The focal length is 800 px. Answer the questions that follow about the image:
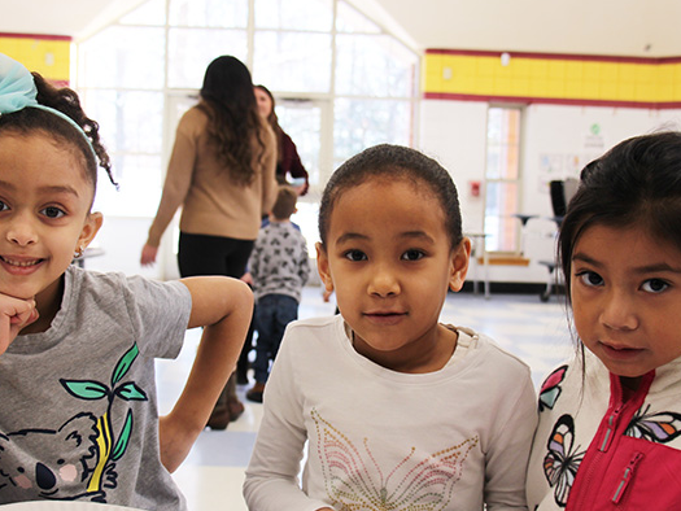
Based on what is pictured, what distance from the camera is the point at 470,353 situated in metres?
1.07

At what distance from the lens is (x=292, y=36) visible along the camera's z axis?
9.43m

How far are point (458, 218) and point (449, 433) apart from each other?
303mm

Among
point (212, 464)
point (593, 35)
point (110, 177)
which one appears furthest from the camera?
point (593, 35)

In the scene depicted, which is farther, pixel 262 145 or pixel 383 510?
pixel 262 145

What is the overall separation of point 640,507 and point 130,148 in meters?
9.08

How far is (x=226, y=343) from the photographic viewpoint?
53.8 inches

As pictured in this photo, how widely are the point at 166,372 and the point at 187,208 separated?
164 centimetres

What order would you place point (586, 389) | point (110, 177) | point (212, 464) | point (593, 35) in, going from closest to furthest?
1. point (586, 389)
2. point (110, 177)
3. point (212, 464)
4. point (593, 35)

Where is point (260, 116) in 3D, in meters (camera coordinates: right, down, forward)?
(-0.32, -0.55, 3.18)

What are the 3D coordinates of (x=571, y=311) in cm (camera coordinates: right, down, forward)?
(28, 7, 96)

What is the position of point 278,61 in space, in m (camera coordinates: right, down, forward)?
(-0.74, -2.29, 9.45)

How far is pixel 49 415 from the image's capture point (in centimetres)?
109

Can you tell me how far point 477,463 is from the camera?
104cm

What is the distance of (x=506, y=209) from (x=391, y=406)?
8700mm

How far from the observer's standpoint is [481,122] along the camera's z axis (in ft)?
30.3

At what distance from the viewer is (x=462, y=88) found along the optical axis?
30.3 ft

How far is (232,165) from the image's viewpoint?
10.1ft

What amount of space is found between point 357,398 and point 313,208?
8.66m

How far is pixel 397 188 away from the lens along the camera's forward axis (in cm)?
104

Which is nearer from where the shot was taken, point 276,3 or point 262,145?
point 262,145

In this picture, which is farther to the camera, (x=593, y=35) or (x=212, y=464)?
(x=593, y=35)

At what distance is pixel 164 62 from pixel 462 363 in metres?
8.84
